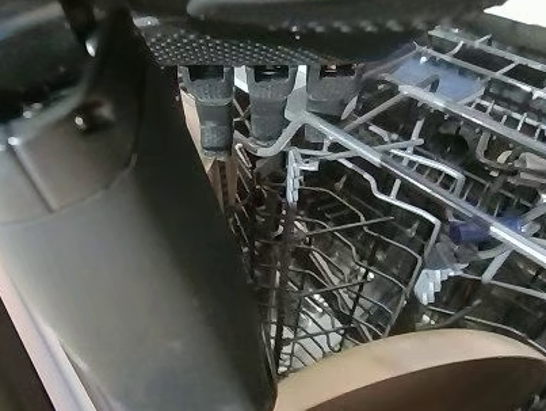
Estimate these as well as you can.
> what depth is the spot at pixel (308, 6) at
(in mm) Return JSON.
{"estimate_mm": 55}
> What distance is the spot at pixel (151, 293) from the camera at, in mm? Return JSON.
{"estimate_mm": 61}
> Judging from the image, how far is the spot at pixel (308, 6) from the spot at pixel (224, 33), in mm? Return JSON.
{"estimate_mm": 15}
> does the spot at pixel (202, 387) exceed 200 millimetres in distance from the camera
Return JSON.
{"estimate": false}
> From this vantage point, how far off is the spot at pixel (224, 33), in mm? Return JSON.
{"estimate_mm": 65}
